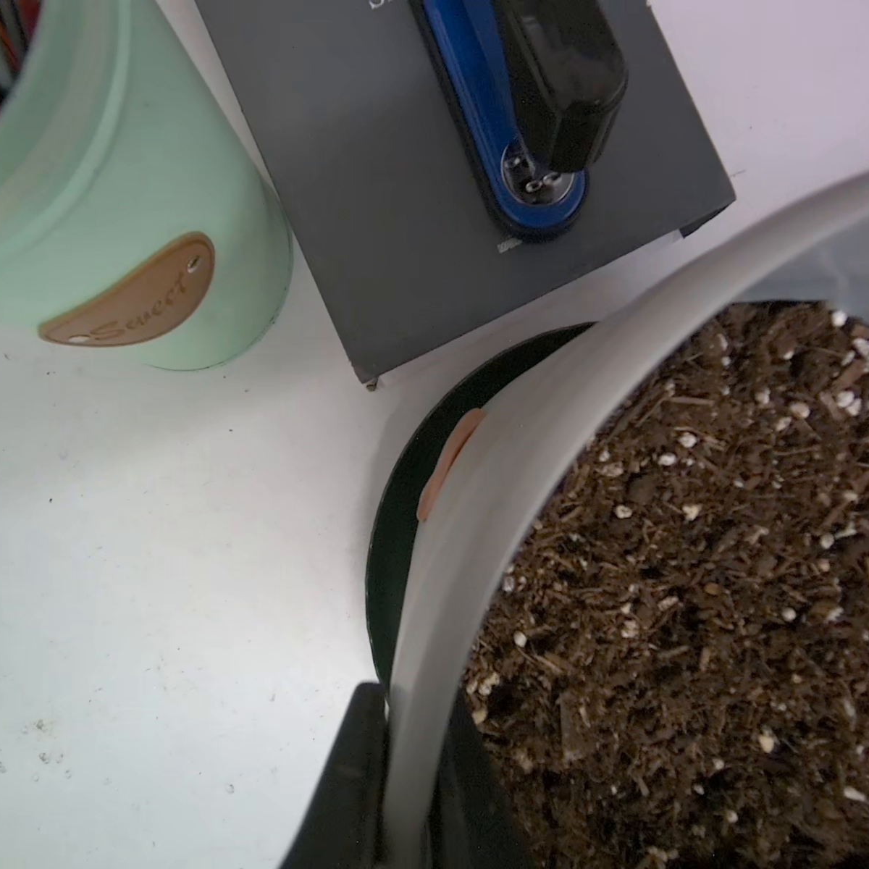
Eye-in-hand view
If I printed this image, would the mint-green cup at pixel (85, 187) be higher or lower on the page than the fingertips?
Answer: Higher.
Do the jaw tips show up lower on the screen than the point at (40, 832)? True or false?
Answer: False.
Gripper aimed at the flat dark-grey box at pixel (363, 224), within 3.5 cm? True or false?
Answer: False.
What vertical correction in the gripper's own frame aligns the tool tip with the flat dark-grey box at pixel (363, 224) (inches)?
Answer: Up by 2.7 in.
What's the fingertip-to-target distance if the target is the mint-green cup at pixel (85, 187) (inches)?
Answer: 4.8 in.
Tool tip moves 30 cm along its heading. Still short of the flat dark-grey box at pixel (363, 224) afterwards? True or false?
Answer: False.
